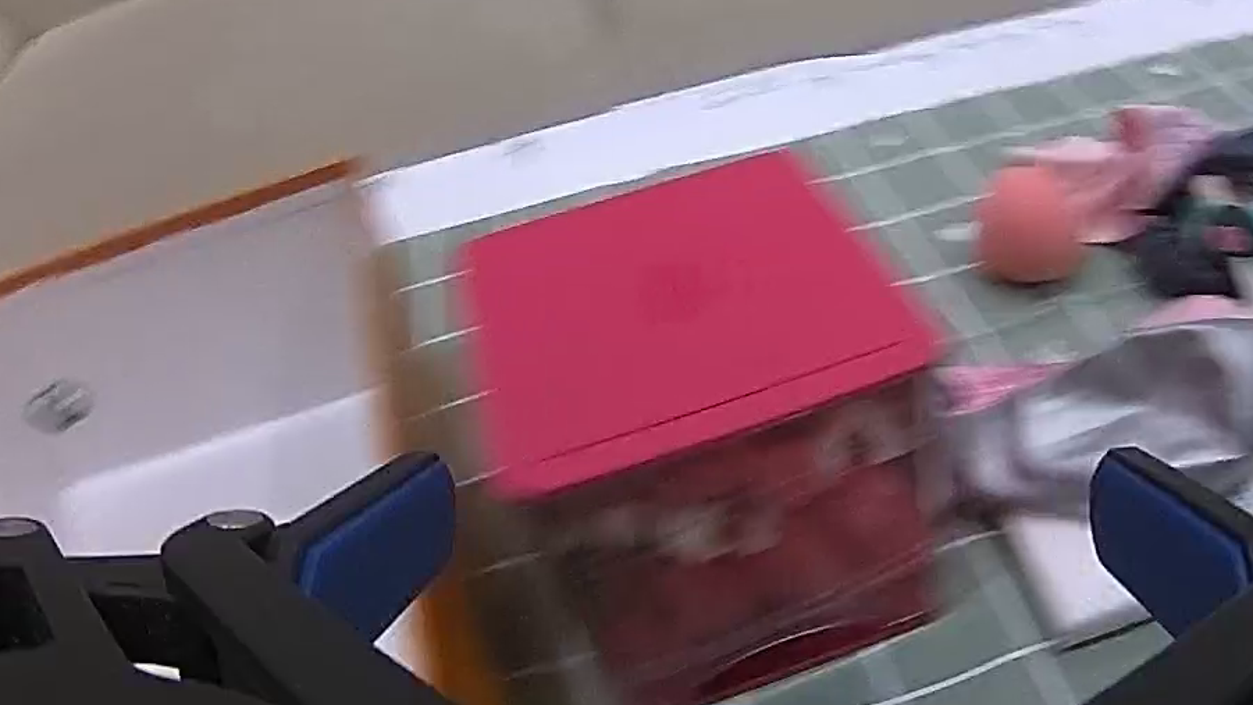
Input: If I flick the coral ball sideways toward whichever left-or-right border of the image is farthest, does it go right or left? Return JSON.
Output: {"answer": "left"}
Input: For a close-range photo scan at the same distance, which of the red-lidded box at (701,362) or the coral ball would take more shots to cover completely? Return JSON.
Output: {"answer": "the red-lidded box"}
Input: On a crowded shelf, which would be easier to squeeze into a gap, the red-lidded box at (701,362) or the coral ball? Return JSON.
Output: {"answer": "the coral ball"}
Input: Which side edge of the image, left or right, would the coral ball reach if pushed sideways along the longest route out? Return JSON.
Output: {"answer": "left"}
